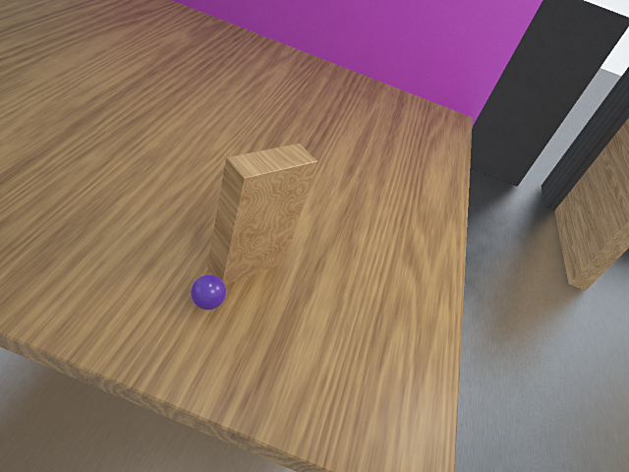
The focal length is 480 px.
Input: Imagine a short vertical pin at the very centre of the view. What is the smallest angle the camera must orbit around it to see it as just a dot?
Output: about 49°
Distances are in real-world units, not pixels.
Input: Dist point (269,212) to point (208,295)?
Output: about 0.122 m
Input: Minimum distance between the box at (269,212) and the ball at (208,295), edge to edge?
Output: about 0.012 m
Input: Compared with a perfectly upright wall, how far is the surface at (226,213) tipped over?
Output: about 0°
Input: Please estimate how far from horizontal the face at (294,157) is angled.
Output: about 0°
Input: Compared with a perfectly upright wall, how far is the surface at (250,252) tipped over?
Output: about 0°
